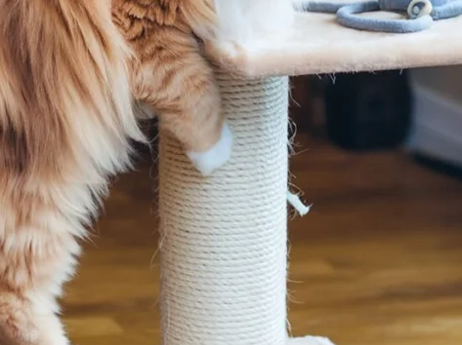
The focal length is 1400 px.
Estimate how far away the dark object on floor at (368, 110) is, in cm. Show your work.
Edges: (324, 110), (412, 110)
True size ~ 19.7 cm
Size in the image = 412 - 324 = 88 px
Distance = focal length * true size / size in the image = 1400 * 19.7 / 88 = 313.4 cm
